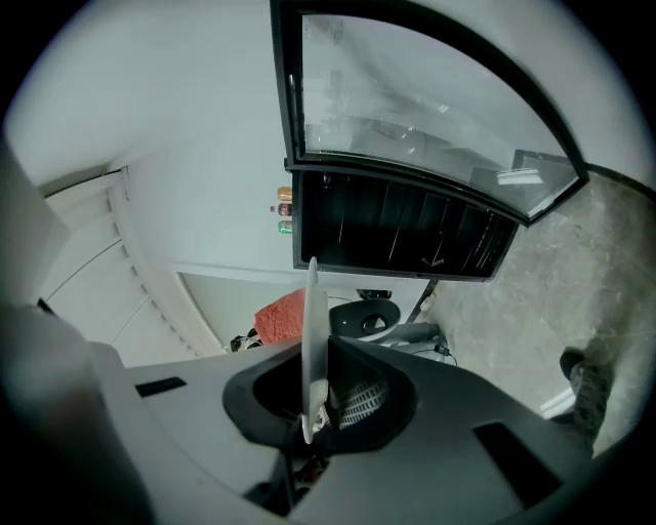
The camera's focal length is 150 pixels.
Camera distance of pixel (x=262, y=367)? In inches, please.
Approx. 2.3 inches.

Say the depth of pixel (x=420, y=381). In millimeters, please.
Approx. 45 millimeters.

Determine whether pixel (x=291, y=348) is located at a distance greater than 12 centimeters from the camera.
No.

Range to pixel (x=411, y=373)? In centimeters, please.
Approx. 5.2 centimeters.

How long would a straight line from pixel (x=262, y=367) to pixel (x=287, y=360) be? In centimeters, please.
Approx. 1.5 centimeters.

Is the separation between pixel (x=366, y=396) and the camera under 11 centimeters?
Yes.

